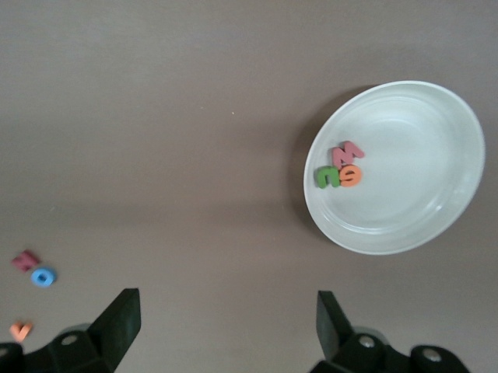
> Do I correct left or right to get aligned with the red letter seen at <25, 259>?
left
> Do I correct left or right to get aligned with the beige plate seen at <420, 225>?
right
> Determine the axial distance between the fingertips and the beige plate seen at <420, 225>. Answer in mm.
around 200 millimeters
> How far does the hand have to reach forward to get level with the red letter seen at <25, 259>? Answer in mm.
around 201 millimeters
